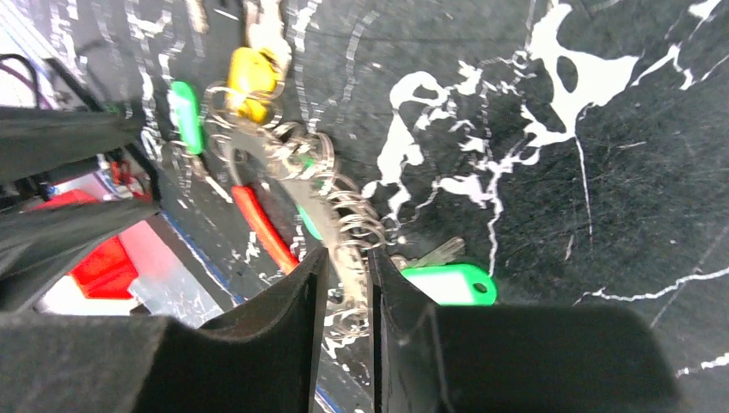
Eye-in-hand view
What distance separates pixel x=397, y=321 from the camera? about 2.8 inches
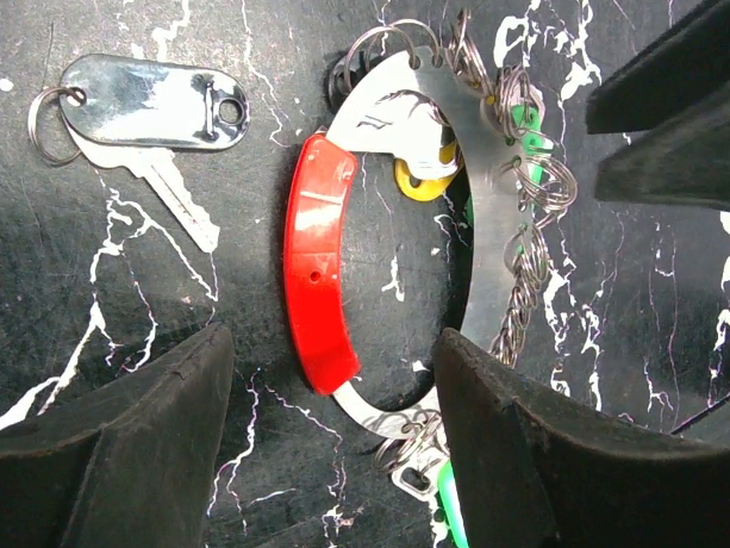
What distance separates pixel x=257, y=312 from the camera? about 6.2 inches
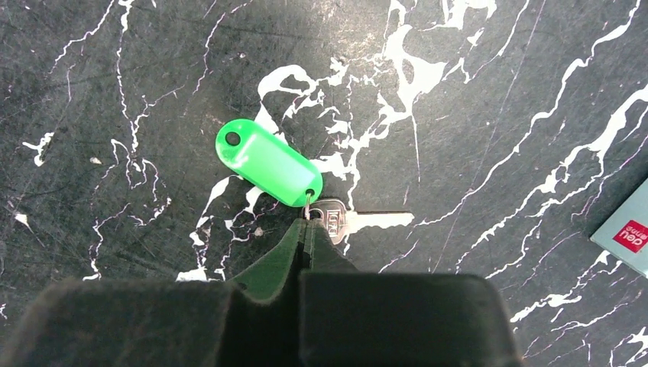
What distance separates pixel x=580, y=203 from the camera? about 6.6 inches
